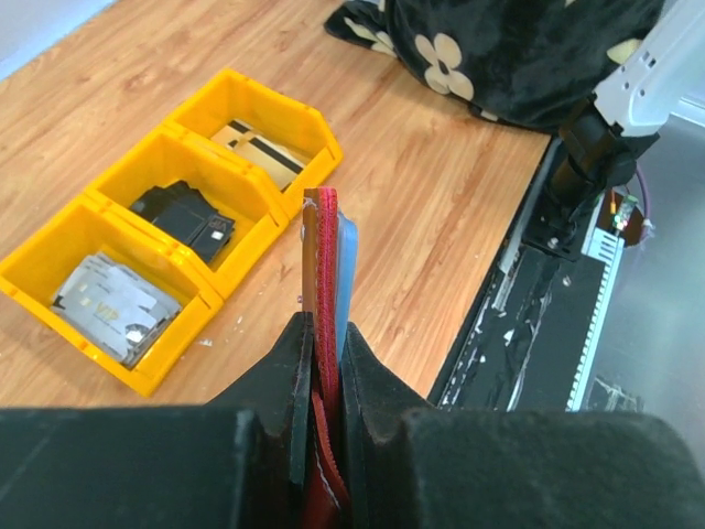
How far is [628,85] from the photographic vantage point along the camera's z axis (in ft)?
1.570

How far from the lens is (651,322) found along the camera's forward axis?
1.840 feet

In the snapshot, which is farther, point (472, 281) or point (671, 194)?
point (671, 194)

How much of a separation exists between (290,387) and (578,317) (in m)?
0.536

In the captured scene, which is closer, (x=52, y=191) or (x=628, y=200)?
(x=52, y=191)

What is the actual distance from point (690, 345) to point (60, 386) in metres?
0.681

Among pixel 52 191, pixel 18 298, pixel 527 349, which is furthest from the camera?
pixel 52 191

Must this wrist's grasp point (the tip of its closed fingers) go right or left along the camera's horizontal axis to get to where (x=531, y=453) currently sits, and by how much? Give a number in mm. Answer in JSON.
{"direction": "right", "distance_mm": 20}

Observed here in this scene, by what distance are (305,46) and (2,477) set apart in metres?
0.797

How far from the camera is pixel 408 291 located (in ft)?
1.798

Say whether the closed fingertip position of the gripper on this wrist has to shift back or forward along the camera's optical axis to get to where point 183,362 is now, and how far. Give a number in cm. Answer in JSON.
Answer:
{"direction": "forward", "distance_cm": 33.0}

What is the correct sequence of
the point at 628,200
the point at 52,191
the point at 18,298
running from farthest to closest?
the point at 628,200, the point at 52,191, the point at 18,298

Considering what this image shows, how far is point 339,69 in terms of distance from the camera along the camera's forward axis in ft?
2.371

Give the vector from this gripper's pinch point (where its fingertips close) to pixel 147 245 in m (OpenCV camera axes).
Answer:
(-0.193, -0.039, 0.304)

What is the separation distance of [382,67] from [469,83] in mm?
147

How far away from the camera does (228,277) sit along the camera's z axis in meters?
0.487

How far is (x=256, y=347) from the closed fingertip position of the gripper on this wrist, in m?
0.364

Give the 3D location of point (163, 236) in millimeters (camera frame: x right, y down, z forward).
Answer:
(-186, -28, 459)

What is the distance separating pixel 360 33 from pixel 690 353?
630 mm

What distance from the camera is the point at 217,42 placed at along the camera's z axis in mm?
727

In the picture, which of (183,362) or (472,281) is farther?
(472,281)

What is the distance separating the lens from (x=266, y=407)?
0.078 m

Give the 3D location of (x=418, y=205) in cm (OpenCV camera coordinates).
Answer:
(8.2, -7.5, 61.1)

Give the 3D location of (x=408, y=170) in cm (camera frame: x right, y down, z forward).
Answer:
(7.3, -12.5, 63.7)

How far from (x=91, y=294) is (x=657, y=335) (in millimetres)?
624

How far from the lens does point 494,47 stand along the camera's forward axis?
0.601 m

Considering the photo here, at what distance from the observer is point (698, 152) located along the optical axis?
0.715m
